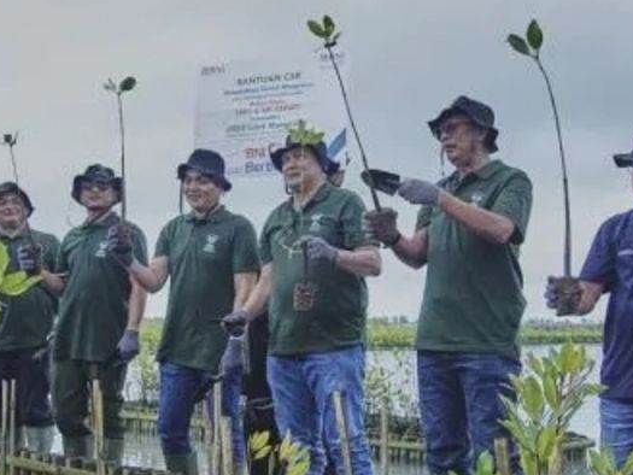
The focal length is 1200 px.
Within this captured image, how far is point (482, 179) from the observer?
17.7 feet

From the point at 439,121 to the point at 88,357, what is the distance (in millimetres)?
2635

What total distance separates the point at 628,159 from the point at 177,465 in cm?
300

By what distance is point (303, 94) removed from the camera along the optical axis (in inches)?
276

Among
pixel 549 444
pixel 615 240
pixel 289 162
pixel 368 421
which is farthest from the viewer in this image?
pixel 368 421

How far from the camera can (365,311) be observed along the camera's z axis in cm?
594

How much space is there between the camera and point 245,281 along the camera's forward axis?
21.1 feet

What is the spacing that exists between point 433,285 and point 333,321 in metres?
0.64

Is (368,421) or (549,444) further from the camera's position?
(368,421)

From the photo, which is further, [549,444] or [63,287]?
[63,287]

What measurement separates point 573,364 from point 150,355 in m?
16.4

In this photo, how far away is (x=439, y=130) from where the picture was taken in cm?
552

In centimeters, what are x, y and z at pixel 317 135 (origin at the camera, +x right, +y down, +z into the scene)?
(1, -51, 598)

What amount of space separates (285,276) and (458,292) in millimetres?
977

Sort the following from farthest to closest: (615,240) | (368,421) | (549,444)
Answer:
(368,421), (615,240), (549,444)

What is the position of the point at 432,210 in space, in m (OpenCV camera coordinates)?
(0.53, -0.13, 5.56)

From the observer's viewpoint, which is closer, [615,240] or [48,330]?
[615,240]

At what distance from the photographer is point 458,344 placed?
521 centimetres

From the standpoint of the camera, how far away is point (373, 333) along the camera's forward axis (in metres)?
46.1

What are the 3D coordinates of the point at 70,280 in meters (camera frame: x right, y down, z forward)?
(-1.45, 0.25, 7.03)

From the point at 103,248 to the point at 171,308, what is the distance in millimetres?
797

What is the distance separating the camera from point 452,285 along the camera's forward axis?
5280mm

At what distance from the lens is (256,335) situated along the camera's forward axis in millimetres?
6548
